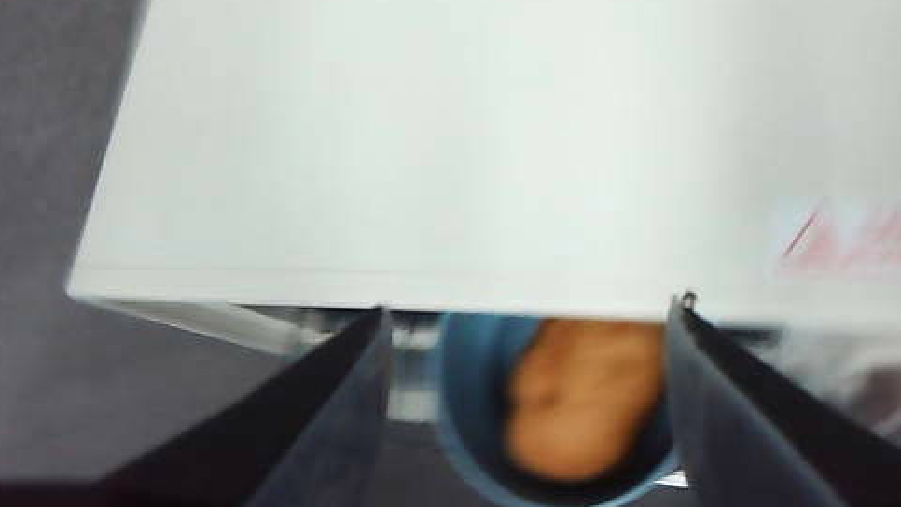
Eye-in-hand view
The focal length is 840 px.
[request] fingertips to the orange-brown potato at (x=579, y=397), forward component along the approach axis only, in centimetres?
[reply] That'd be 16.0 cm.
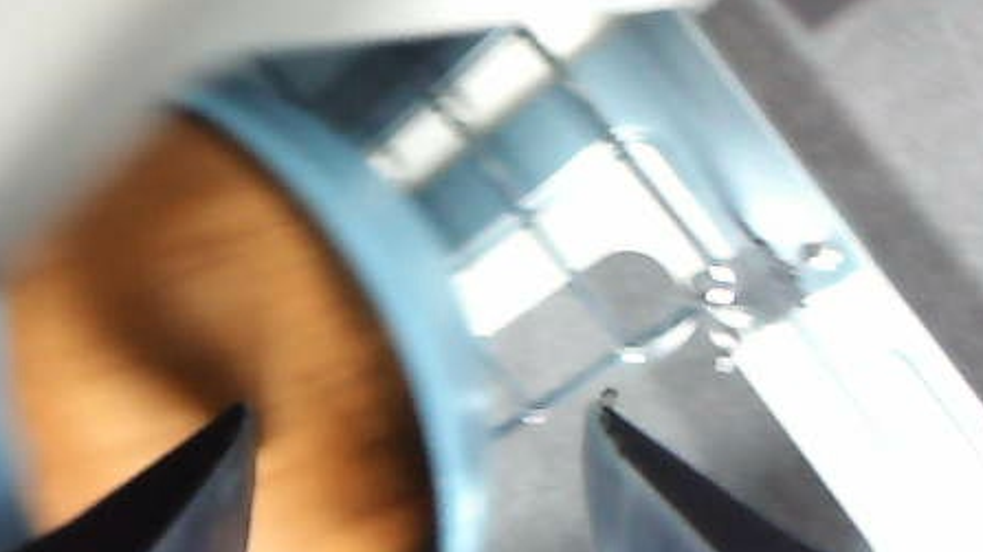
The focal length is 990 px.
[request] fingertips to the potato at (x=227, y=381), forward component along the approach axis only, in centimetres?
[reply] That'd be 0.9 cm.
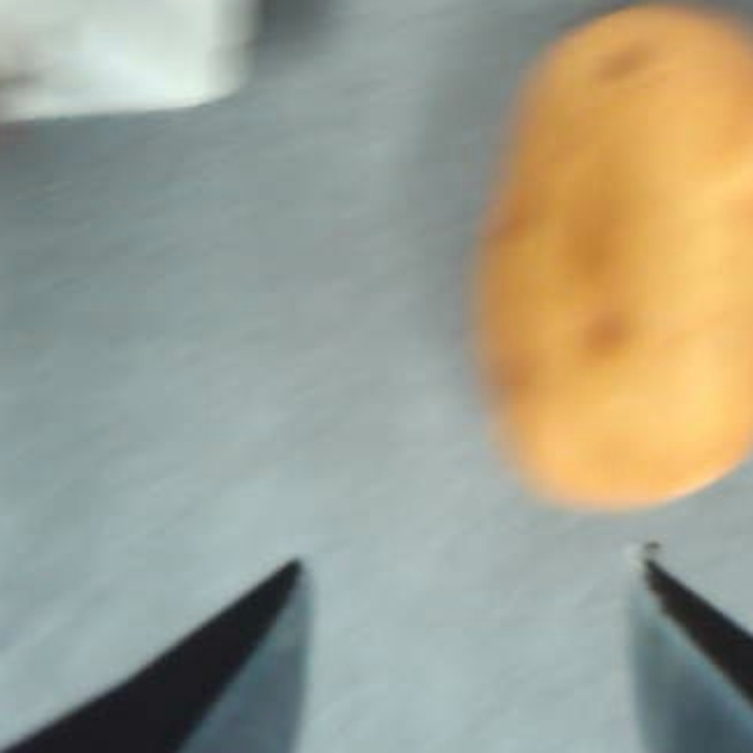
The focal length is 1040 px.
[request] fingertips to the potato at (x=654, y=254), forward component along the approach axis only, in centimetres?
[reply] That'd be 6.7 cm.
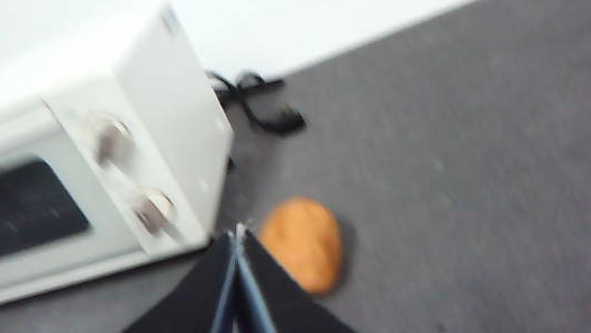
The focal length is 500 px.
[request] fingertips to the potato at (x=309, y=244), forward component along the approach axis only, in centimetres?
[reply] That'd be 20.5 cm.
